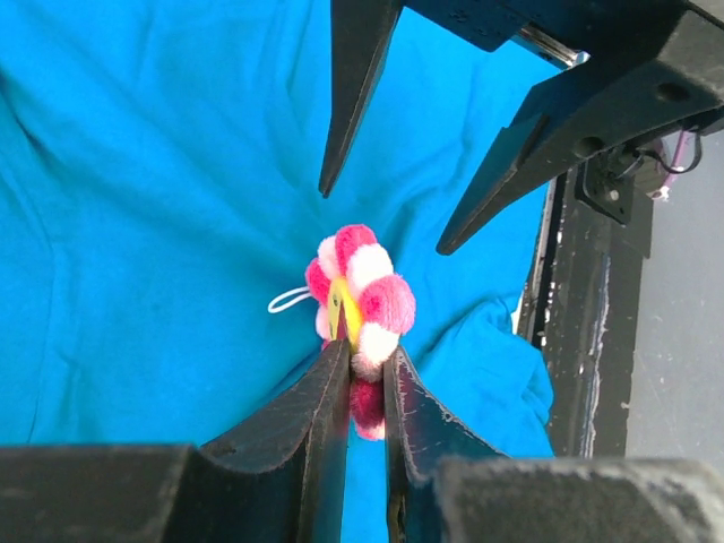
Tell me the distance between the brooch at x=360, y=289 and the spot at x=205, y=131.

6.6 inches

Estimate the camera's range to the spot at x=483, y=220.

7.1 inches

Along the viewing direction, how far away is the brooch at x=360, y=289?

5.5 inches

Let me know the depth of the spot at x=414, y=446.

2.9 inches

